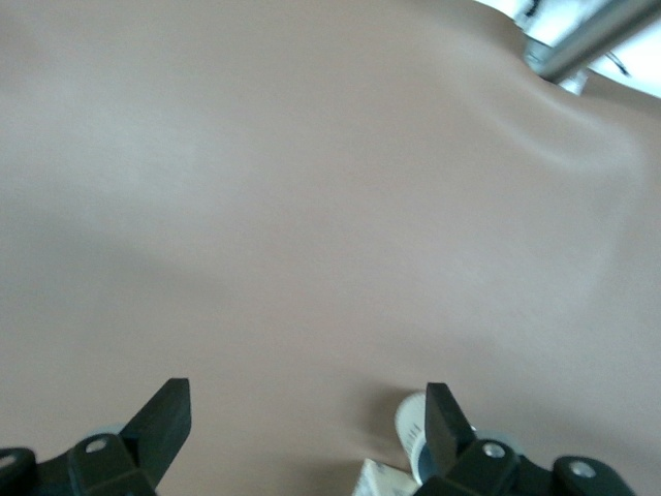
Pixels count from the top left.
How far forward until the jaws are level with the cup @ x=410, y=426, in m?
Close to 0.268 m.
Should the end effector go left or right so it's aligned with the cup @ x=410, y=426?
The answer is right.
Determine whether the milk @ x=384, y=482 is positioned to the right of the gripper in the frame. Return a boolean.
true
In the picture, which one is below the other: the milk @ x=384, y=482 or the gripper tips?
The milk @ x=384, y=482 appears below the gripper tips in the picture.
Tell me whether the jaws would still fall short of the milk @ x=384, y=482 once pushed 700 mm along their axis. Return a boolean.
false
